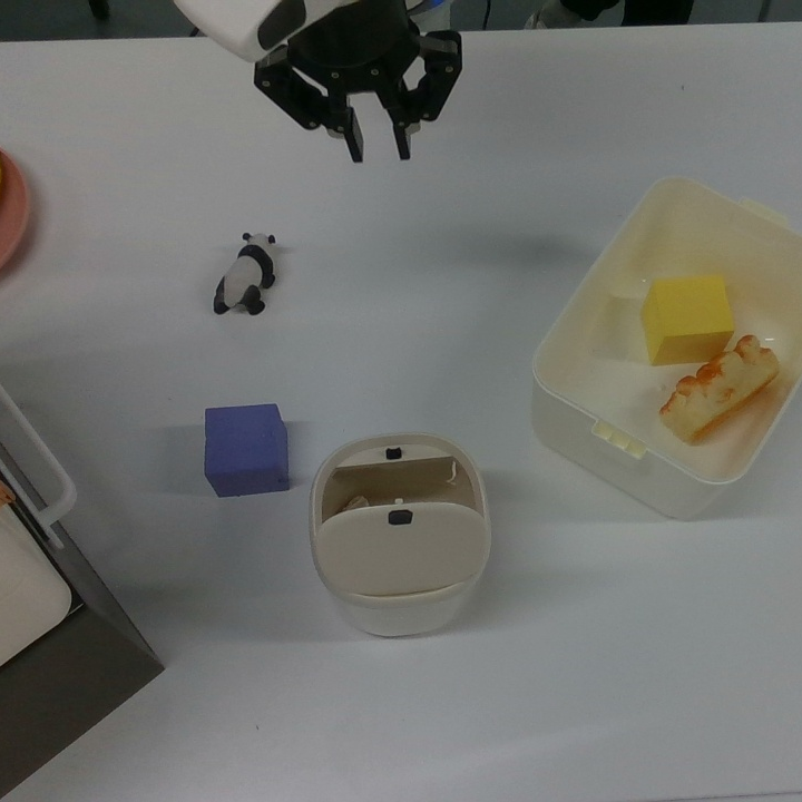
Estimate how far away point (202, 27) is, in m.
0.53
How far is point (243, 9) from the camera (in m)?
0.51
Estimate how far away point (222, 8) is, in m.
0.51
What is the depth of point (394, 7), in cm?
57.9
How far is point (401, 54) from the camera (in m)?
0.62
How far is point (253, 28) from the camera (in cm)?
51.1
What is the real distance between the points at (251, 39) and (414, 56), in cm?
13.8
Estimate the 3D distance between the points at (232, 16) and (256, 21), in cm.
1.3
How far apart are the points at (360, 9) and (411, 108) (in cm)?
12.4
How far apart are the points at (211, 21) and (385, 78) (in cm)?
14.0
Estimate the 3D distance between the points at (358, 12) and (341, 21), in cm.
1.1
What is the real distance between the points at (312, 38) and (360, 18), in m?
0.03
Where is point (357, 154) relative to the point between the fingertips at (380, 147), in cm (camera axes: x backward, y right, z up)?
1.0, -1.6, -0.7
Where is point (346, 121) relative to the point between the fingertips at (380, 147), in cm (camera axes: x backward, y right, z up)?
3.7, -2.0, 0.8
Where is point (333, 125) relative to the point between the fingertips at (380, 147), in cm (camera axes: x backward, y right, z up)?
4.3, -2.9, 0.4
